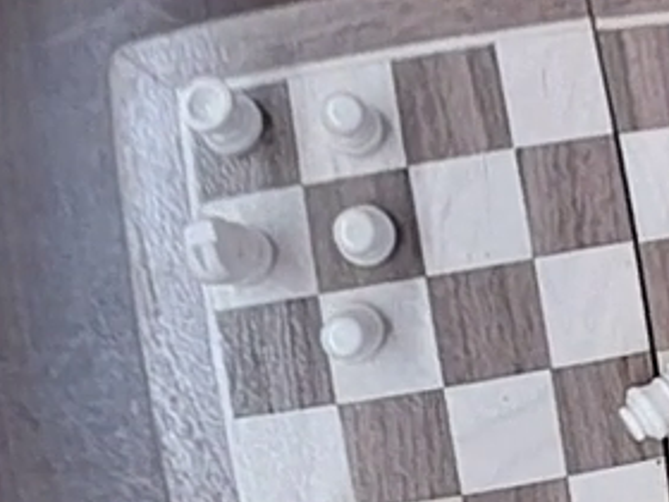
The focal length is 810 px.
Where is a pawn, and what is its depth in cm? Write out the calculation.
Pixel: (223, 118)
Edges: (199, 137), (243, 93)
Apparent size = √((243 - 199)² + (137 - 93)²) = 62 px
Physical size ≈ 1.6 cm
Depth = focal length × physical size / apparent size = 810 × 1.6 / 62 = 20.9 cm
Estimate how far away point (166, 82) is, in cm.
22.2
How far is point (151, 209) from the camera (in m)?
0.221
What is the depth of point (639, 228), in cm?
22.0
